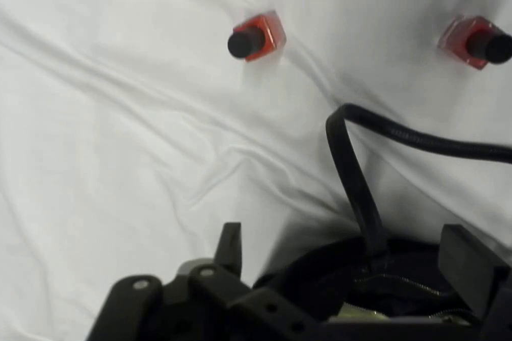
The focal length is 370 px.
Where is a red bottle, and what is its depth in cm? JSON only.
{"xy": [257, 38], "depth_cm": 26.1}
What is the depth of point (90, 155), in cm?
39.2
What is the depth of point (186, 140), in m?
0.366
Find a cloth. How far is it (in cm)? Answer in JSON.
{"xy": [131, 140], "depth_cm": 37.7}
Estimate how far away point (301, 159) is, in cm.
35.1
